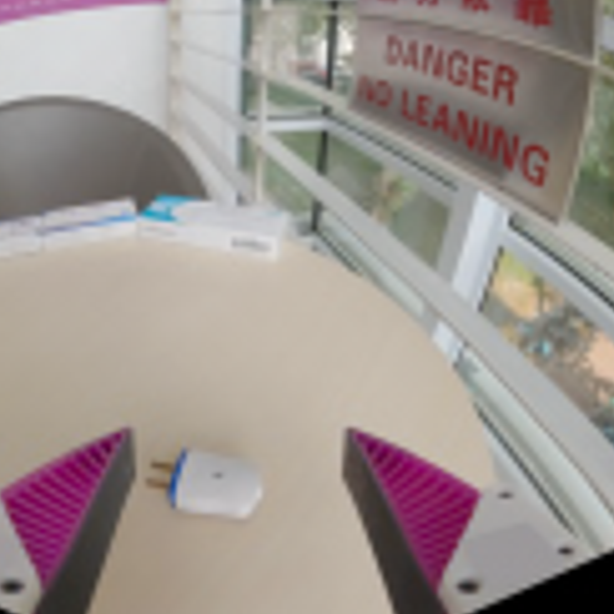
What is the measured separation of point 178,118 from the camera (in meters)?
1.906

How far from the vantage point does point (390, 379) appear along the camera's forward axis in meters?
0.330

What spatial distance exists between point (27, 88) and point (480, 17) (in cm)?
211.5

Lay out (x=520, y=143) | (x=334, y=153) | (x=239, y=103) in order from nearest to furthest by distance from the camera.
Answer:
(x=520, y=143) → (x=239, y=103) → (x=334, y=153)

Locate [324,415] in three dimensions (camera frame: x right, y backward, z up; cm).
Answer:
(1.3, -29.7, -7.4)

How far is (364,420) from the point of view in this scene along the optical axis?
297 millimetres

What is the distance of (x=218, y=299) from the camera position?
0.384m

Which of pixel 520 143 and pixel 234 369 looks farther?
pixel 520 143

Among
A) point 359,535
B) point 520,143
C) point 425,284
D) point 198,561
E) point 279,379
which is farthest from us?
point 425,284

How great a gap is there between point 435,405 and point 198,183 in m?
0.817

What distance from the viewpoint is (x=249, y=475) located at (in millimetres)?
235

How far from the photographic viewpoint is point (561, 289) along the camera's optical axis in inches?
53.65

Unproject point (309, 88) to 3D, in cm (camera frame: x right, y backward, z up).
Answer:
(1.5, -75.7, 40.8)

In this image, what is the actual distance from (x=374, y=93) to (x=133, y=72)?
179.0cm

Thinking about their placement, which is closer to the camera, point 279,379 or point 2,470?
point 2,470

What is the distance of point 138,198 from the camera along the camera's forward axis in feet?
3.204

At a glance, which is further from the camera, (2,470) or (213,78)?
(213,78)

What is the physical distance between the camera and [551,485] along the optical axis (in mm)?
1443

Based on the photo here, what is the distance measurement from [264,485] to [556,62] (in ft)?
1.387

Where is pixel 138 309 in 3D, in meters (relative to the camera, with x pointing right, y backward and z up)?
(-0.143, -0.359, -0.004)

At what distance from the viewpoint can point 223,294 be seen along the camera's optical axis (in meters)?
0.389

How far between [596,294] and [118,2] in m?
2.365

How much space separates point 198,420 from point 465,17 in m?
0.476
